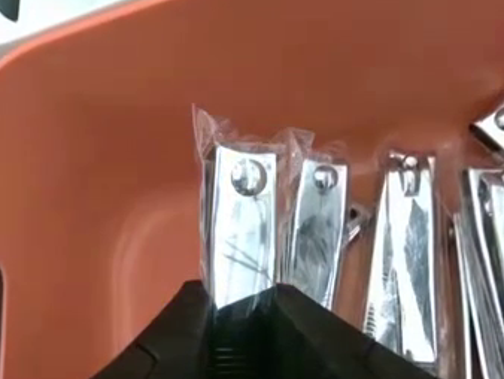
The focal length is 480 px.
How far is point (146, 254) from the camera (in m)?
0.18
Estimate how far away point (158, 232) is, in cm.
18.1
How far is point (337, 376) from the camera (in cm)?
6.4
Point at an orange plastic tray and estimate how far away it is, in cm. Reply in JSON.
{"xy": [366, 45], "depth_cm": 13.0}
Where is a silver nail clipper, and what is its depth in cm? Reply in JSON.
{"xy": [401, 285], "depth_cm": 14.4}
